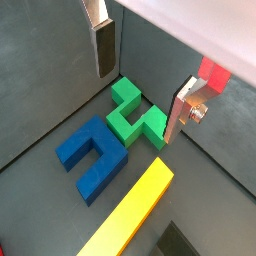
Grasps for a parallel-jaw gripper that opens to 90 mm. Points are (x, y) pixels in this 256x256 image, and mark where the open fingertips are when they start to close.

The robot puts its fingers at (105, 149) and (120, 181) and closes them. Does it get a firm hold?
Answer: No

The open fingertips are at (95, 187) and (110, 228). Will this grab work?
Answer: No

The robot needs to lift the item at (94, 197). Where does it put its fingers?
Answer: [[90, 156], [127, 179]]

